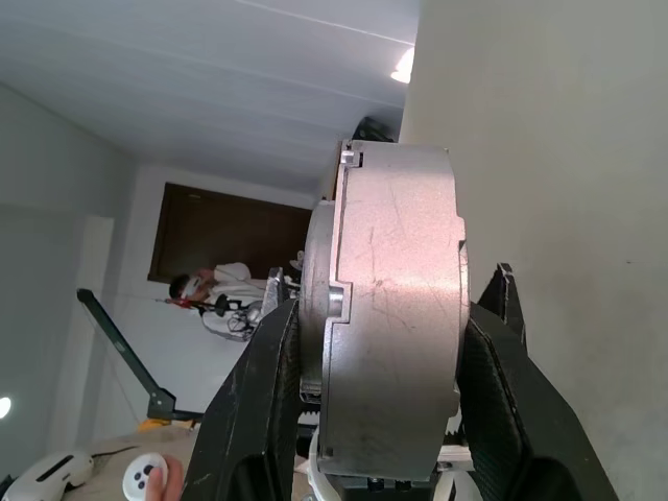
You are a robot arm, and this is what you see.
From the viewpoint of this photo, the point at x=204, y=433 is 65 mm away.
From where the picture was taken, the point at x=310, y=236 is about 106 mm away.
The point at x=194, y=466 has a depth from the camera of 61 mm.
From the point at x=278, y=347 to the point at x=310, y=236 it is 37 mm.
